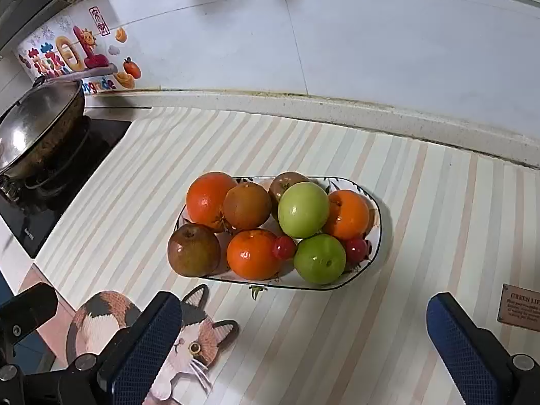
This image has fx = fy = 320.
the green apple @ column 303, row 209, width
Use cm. 5.3 cm
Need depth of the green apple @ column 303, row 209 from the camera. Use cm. 31.4 cm
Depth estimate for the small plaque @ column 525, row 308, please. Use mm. 288 mm
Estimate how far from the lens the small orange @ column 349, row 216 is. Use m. 0.344 m
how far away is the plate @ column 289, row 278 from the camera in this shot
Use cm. 35.5 cm
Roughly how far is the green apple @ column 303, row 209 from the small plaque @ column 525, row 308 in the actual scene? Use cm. 28.4 cm
